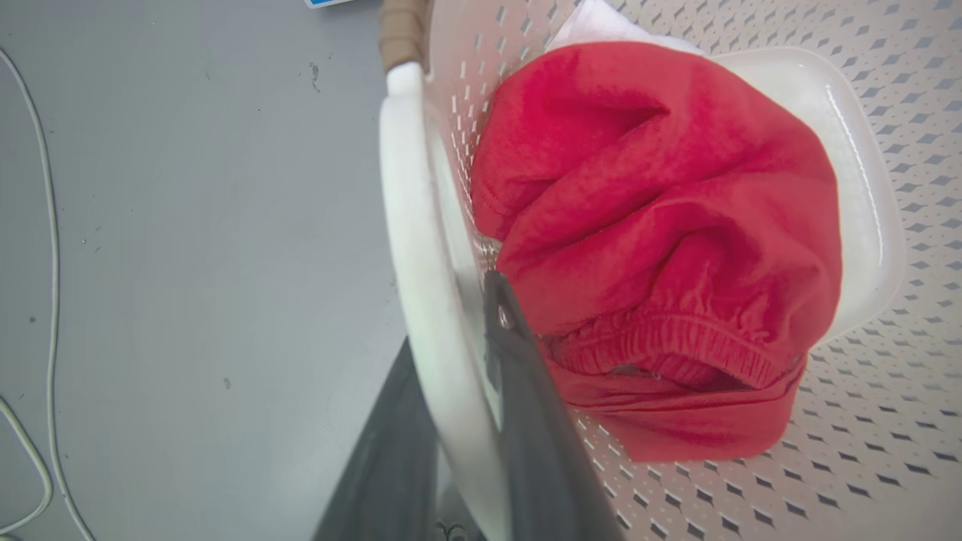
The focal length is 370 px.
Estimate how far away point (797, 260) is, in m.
0.154
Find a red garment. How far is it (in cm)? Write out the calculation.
Pixel: (652, 190)
Opposite edges: (651, 45), (663, 460)
Span in pixels = sqrt((663 - 651)^2 + (460 - 45)^2) = 415 px
True span ≈ 19.4 cm
Depth = focal length * true span / span in pixels = 370 * 19.4 / 415 = 17.3 cm
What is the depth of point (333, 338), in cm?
44.7
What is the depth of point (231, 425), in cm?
44.2
